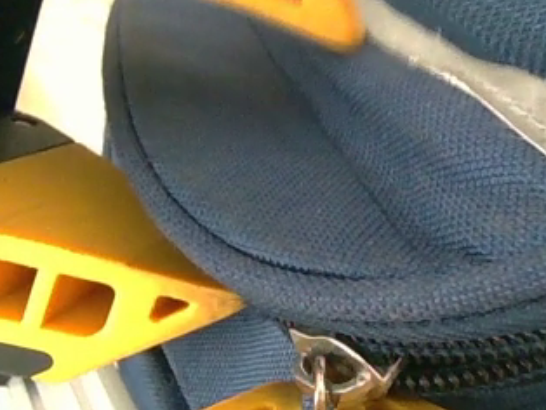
hey which is further back, point (44, 103) or point (119, 336) Point (44, 103).
Quick one: depth of point (503, 322) in cm? Spell it out. Seven centimetres.
What depth does the camera see point (94, 339) at in cm? Spell it out. Twelve centimetres.
Tell me: point (506, 244) or point (350, 37), which is nearer the camera? Point (506, 244).
what is distance of point (122, 271) to the camera
(in cm) Spell it out. Eleven centimetres.
need distance point (350, 37) to point (503, 322)
(in cm) Spell it out. Five centimetres.
